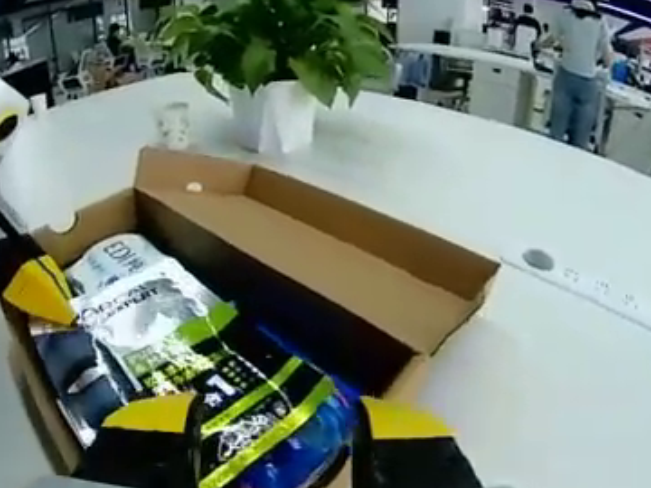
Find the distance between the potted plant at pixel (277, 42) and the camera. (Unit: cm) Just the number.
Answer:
50.7
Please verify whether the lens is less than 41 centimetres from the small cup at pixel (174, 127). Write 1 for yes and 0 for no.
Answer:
0
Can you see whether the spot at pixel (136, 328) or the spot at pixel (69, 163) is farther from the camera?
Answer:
spot at pixel (69, 163)
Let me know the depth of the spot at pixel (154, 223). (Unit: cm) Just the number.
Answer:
31.1
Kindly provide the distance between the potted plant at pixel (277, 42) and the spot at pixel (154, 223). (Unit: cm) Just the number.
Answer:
35.4
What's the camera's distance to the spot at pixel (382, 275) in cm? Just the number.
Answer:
31.2
